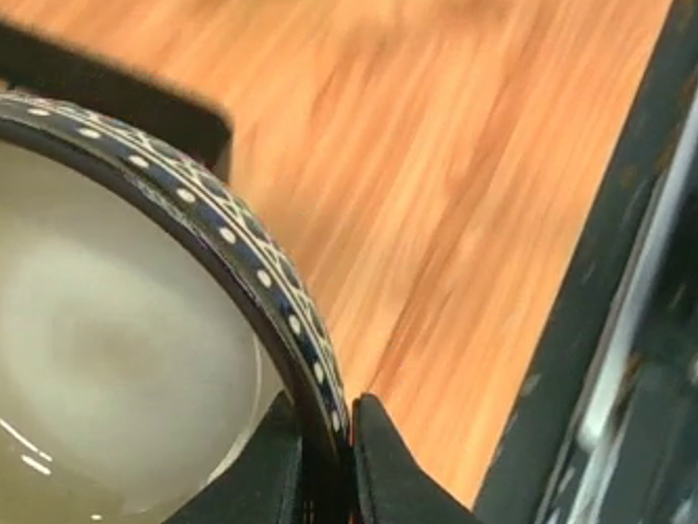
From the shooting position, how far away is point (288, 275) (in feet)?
0.420

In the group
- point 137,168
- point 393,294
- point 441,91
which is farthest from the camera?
point 441,91

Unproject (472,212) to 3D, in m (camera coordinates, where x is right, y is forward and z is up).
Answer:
(0.068, 0.502, 0.027)

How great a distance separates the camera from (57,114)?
12.1 cm

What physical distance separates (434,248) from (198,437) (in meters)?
0.331

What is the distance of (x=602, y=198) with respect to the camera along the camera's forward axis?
525 millimetres

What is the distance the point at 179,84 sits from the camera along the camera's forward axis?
20.33 inches

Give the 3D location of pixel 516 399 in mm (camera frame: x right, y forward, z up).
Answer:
(84, 453, -69)

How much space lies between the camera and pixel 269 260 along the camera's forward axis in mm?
123

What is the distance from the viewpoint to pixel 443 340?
1.510 ft

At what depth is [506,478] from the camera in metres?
0.432

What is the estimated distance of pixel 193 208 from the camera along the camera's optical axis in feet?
0.381

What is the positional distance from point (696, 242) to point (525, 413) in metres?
0.141

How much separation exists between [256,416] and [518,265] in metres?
0.353

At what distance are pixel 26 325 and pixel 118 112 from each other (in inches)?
11.93

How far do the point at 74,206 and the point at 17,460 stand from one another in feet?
0.184

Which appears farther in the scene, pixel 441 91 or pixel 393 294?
pixel 441 91

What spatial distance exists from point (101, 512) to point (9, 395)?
2.9 cm

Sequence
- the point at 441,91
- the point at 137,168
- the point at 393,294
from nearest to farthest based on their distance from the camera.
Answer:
the point at 137,168 < the point at 393,294 < the point at 441,91

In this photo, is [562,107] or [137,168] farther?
[562,107]

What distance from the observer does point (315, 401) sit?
0.117 m

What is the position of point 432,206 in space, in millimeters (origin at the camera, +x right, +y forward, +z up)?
(46, 501, 30)
